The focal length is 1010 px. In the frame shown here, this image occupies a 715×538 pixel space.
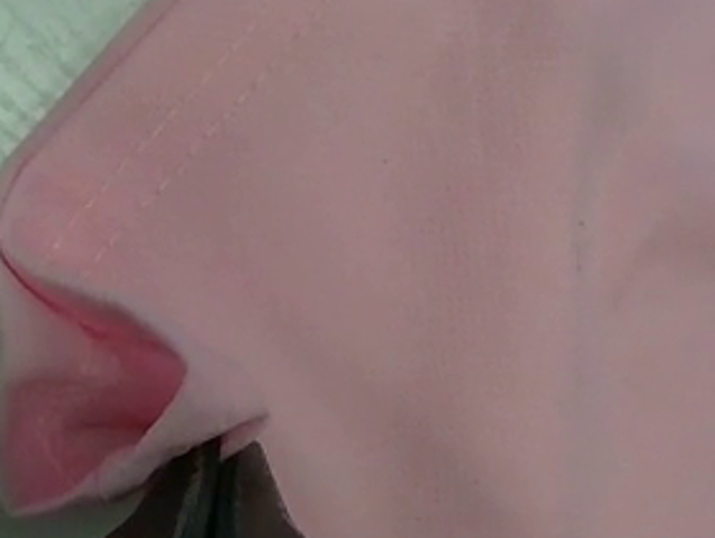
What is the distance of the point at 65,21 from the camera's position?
140 millimetres

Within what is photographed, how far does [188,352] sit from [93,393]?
1.5 centimetres

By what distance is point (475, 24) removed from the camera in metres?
0.17

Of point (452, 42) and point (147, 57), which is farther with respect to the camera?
point (452, 42)

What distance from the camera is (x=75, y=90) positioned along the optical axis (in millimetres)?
141

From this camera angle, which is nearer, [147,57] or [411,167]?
[147,57]

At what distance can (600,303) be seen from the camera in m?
0.18

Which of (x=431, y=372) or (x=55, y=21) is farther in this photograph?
(x=431, y=372)

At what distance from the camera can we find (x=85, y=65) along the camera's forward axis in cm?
14.1

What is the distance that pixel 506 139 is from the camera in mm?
174

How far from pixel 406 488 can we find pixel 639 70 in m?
0.08

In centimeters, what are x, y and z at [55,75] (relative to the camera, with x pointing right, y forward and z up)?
(-4.2, 13.9, 2.7)

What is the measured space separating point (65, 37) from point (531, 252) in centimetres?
8.4

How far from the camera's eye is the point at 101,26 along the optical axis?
0.467 ft

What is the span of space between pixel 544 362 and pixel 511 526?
3.0cm

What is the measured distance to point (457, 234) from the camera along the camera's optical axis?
17.0cm

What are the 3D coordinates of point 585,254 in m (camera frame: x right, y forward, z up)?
(0.040, 0.182, 0.002)

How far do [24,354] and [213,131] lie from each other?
43 millimetres

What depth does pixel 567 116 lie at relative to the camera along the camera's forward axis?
0.18 metres

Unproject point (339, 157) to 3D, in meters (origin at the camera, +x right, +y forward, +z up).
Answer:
(-0.003, 0.160, 0.017)

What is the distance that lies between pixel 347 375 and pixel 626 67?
0.243ft
